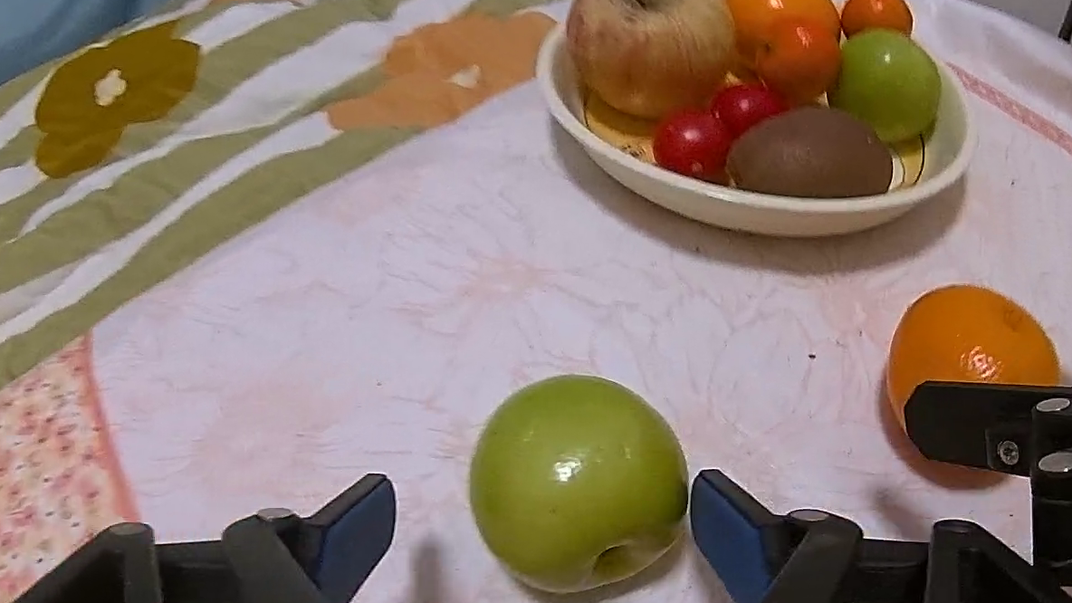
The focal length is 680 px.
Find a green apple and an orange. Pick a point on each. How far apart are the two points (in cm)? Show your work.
Green apple: at (579, 473), depth ~ 14.6 cm
Orange: at (961, 330), depth ~ 16.6 cm
Gap across the image ~ 11.5 cm
Depth gap = 16.6 - 14.6 = 2.0 cm
Total distance = sqrt(gap across the image**2 + depth gap**2) = sqrt(11.5**2 + 2.0**2) = 11.7 cm
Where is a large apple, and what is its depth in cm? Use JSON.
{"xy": [649, 33], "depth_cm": 24.6}
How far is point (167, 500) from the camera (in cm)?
19.9
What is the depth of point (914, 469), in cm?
18.6
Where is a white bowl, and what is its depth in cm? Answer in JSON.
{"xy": [730, 208], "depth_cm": 22.0}
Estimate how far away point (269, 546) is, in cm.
9.2
